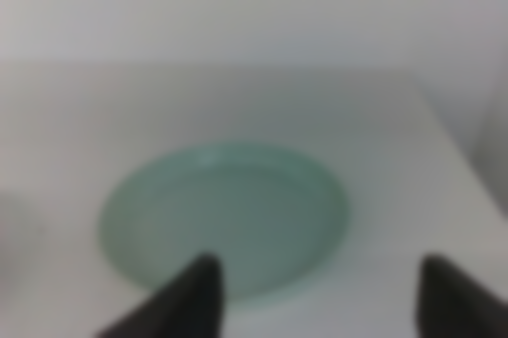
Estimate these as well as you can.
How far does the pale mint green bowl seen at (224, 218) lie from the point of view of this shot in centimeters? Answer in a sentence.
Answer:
That's 34.1cm.
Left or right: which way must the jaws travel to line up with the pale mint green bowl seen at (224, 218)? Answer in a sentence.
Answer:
Pretty sure it's left.
